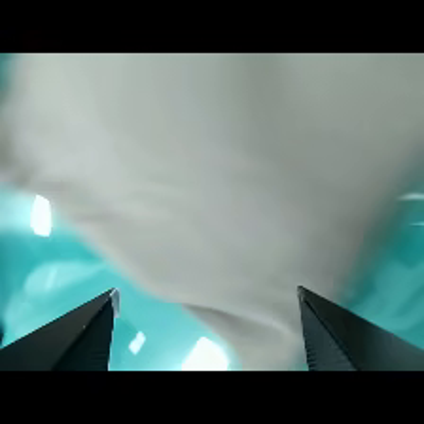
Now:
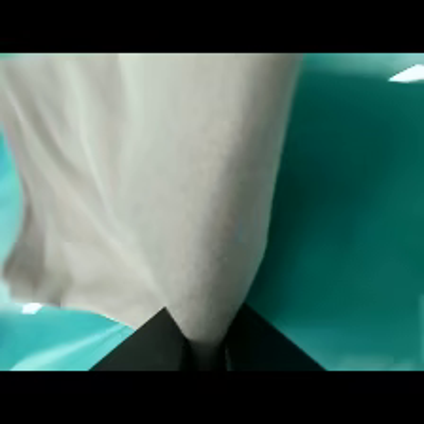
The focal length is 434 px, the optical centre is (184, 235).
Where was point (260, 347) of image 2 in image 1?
on the gripper
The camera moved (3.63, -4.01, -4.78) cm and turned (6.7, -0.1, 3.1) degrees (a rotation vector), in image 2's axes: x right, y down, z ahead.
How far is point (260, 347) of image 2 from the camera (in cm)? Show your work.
Match in image 1: it moves with the camera, so can't triangulate
Estimated depth ≈ 11.4 cm
